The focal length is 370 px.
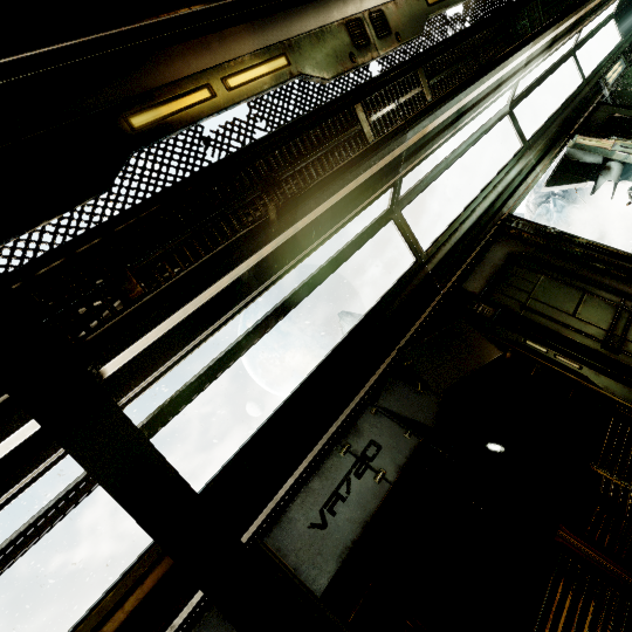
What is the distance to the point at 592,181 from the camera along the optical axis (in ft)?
25.4

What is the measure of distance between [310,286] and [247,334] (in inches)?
33.1

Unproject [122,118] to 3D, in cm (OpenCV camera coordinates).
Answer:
(-111, -113, 207)

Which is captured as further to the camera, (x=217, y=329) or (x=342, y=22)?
(x=342, y=22)

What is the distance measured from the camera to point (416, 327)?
4403mm

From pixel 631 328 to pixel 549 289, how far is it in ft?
2.98

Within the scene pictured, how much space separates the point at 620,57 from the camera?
9586 millimetres

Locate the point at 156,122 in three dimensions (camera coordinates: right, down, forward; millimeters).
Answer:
(-963, -1167, 2193)

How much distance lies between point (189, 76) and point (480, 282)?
4057mm

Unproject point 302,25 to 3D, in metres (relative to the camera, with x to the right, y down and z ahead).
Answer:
(-0.11, -2.24, 2.86)

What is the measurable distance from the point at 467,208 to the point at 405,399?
9.75ft

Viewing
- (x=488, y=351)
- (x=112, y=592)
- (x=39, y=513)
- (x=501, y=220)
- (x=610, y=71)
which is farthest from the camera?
(x=610, y=71)

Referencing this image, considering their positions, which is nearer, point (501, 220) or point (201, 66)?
point (201, 66)

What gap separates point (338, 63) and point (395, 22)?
39.6 inches

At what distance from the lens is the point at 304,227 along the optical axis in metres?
3.07

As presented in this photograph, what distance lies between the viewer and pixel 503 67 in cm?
510

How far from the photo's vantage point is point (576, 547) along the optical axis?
3055mm

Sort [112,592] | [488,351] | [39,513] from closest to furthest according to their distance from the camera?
[39,513] → [112,592] → [488,351]

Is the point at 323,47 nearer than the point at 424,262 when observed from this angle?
Yes

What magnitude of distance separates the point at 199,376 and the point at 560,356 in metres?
3.78

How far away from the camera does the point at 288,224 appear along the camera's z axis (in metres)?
2.86

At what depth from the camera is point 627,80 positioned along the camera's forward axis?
9389mm

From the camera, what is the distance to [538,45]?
591cm
